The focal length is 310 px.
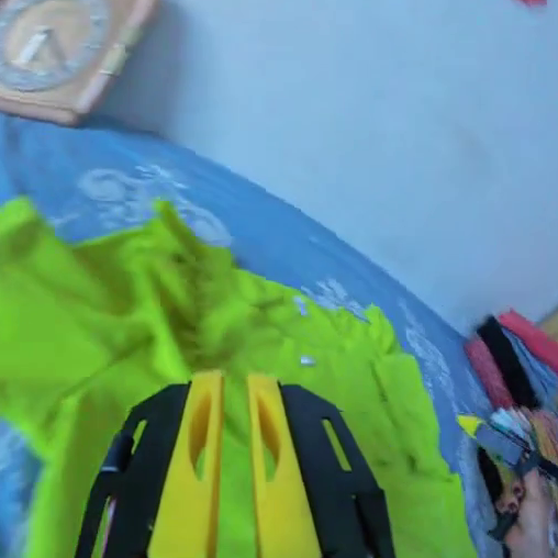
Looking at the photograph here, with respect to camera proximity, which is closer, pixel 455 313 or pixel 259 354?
pixel 259 354

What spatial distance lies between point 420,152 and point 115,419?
97.3cm

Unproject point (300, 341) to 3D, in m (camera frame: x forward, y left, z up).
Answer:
(0.417, -0.030, -0.083)

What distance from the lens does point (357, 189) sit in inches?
35.34

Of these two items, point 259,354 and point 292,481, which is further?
point 259,354

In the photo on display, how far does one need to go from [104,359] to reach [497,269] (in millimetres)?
1433

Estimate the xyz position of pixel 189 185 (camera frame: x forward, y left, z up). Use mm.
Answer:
(586, 164, 188)

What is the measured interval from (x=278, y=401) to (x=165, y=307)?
0.197 metres

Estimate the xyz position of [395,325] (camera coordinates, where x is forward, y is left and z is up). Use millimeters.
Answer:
(745, -292, -101)

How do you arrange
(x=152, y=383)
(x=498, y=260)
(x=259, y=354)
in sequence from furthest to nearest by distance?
1. (x=498, y=260)
2. (x=259, y=354)
3. (x=152, y=383)

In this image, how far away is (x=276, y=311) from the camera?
0.421 metres

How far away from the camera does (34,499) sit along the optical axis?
0.112 metres

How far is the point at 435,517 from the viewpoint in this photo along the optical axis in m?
0.328

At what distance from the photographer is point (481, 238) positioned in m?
1.068

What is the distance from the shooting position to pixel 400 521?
286 millimetres

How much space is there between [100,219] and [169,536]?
39.8cm

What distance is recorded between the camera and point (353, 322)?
0.559 m

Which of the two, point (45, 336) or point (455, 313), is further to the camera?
point (455, 313)

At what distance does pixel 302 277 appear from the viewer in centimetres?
58.9

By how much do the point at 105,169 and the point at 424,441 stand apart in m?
0.686

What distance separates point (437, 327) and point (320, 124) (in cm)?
78.2

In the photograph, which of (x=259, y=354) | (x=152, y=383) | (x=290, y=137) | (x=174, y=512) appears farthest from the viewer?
(x=290, y=137)

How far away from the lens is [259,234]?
60.8 cm
